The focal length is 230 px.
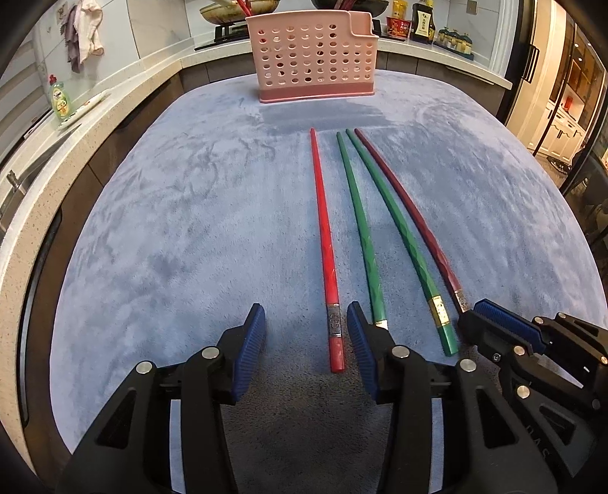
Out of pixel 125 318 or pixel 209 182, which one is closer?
pixel 125 318

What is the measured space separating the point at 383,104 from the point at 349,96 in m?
0.056

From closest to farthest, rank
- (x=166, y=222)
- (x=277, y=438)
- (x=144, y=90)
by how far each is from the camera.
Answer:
(x=277, y=438) → (x=166, y=222) → (x=144, y=90)

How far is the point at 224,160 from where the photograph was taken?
0.733 ft

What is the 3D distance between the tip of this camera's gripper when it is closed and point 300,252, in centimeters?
4.3

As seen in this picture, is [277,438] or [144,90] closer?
[277,438]

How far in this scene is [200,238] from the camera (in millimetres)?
171

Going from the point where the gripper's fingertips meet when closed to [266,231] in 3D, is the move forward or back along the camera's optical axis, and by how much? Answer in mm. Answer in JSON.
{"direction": "forward", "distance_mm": 40}

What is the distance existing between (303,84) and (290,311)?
0.315 meters

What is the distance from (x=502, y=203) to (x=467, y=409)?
22.5 cm

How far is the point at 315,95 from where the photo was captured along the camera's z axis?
0.991 feet

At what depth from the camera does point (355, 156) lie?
215 millimetres

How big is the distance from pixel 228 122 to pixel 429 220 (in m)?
0.274

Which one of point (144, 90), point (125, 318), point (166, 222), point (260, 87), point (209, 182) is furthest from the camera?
point (144, 90)

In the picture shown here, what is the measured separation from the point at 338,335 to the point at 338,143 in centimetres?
19.0

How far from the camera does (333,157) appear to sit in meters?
0.215

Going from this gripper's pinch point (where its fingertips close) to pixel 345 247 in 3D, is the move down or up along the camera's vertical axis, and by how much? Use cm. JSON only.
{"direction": "up", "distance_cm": 3.4}

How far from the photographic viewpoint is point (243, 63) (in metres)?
0.551

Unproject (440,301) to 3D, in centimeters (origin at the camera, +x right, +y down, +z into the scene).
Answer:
(8.6, 3.5, 12.8)

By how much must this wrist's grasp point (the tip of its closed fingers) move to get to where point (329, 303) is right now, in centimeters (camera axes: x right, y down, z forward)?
(1.5, -0.1, 0.6)

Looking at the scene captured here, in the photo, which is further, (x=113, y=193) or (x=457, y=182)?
(x=113, y=193)

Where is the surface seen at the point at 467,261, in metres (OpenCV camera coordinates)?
(0.124, 0.011, 0.147)

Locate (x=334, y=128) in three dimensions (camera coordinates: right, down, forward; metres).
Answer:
(0.035, -0.137, 0.245)

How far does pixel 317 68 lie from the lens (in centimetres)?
26.4

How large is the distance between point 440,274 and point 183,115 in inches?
16.76

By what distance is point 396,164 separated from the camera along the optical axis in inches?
8.14

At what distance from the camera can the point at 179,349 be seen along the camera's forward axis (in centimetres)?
12.5
